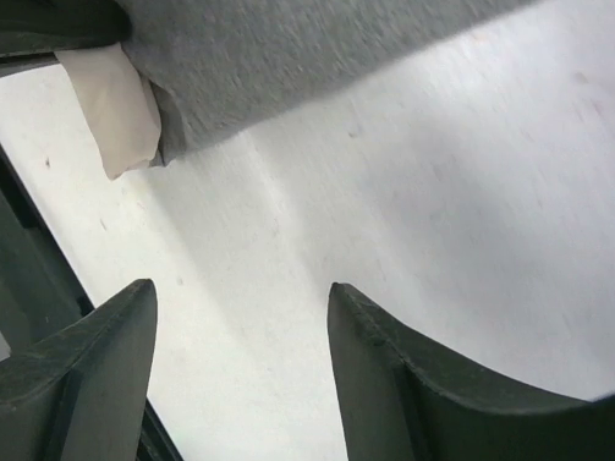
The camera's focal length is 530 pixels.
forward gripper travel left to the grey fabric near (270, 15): 9 centimeters.
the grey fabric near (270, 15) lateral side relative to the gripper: Right.
